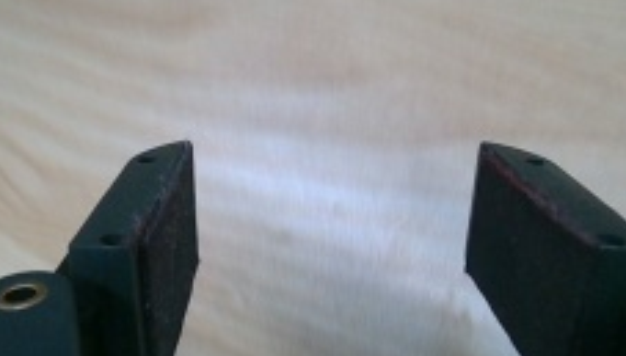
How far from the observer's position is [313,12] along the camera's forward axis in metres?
0.177

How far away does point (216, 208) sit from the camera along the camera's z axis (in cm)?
14.9

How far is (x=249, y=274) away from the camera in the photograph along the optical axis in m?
0.141

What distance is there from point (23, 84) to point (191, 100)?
0.054 meters

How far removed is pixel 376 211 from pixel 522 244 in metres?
0.058

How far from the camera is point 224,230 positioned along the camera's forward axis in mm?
146

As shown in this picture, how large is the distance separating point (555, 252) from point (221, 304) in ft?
0.263

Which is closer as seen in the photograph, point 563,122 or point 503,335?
point 503,335

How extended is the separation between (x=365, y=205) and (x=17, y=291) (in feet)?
0.302

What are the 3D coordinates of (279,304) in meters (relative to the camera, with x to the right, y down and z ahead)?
(-0.008, 0.029, 0.136)

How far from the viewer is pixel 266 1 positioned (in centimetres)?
18.1

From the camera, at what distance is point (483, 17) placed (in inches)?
6.68

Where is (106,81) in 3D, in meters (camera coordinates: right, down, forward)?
(-0.061, -0.028, 0.173)

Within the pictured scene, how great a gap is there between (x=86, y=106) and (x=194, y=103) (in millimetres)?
32

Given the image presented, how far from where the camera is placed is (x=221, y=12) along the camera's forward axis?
18.1cm

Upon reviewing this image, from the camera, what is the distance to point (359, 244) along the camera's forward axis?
141mm

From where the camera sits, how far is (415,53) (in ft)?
0.545

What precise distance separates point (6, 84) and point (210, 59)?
6.3 centimetres

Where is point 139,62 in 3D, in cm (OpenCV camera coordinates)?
(-5.2, -3.4, 17.5)

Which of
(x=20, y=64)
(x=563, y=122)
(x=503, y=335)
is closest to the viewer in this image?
(x=503, y=335)

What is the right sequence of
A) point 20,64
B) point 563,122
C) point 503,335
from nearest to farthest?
point 503,335 → point 563,122 → point 20,64

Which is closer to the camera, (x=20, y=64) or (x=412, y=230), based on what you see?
(x=412, y=230)
